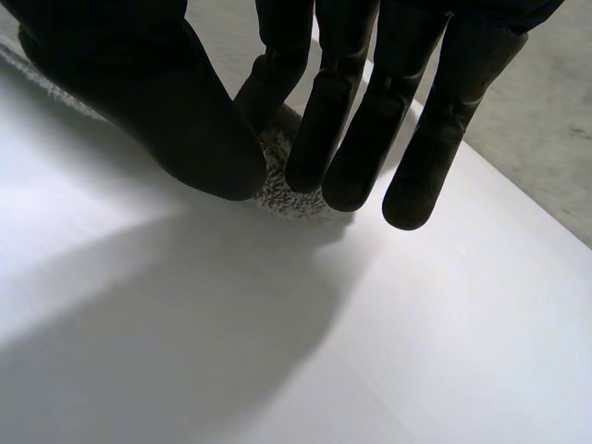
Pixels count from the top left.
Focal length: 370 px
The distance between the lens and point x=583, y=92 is 0.50 m.
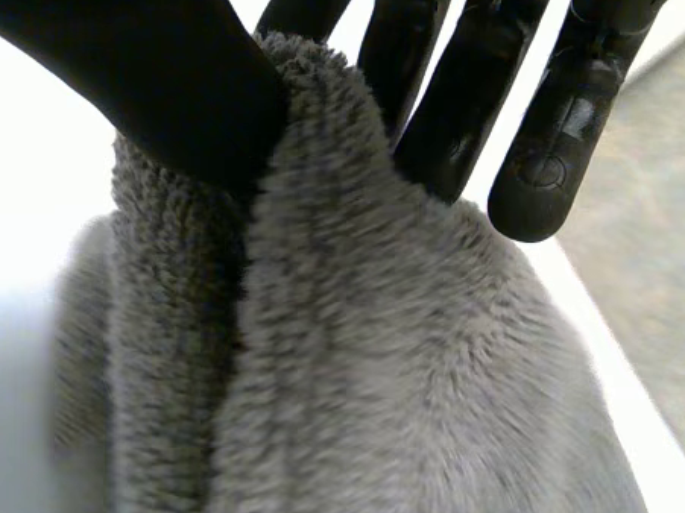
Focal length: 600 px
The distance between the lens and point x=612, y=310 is 0.70 m.
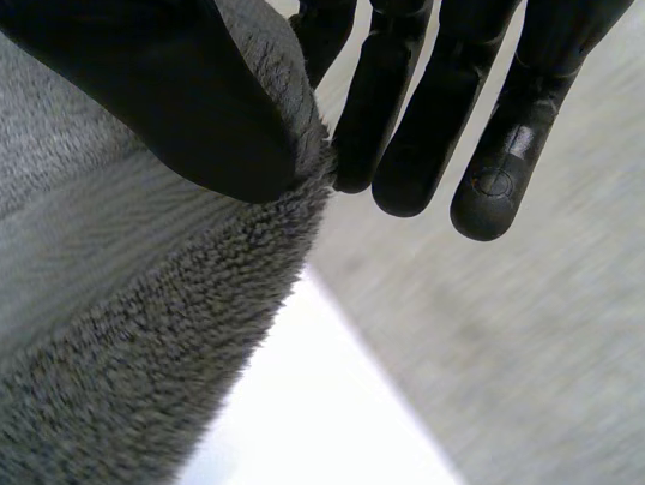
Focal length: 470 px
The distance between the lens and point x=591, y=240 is 0.60 m.
